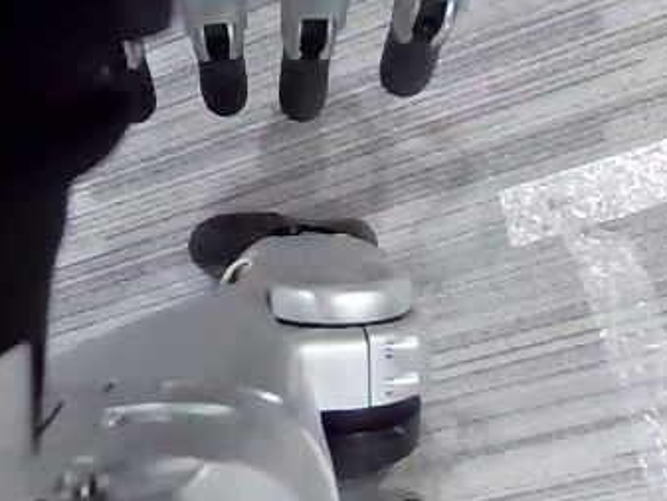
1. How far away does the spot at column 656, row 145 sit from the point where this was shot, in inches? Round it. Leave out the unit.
24
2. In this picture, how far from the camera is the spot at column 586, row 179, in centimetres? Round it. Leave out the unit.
62
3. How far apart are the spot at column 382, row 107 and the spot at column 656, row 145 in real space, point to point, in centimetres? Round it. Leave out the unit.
23
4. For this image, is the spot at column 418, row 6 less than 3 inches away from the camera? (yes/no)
No.
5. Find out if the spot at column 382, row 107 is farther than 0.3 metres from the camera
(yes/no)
Yes.
